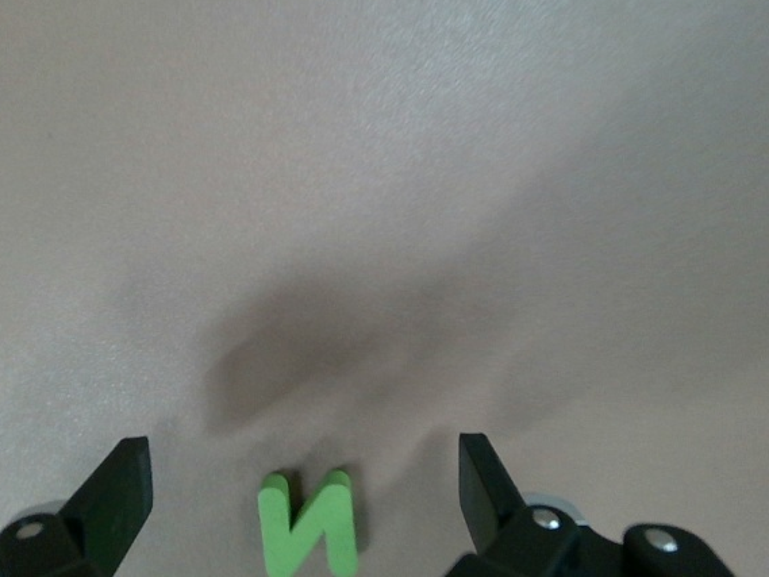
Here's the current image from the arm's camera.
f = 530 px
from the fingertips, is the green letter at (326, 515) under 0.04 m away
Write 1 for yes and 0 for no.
1
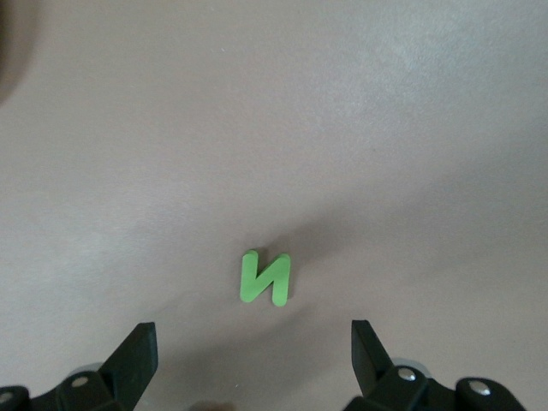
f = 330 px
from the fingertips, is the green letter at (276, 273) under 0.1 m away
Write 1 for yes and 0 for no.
1
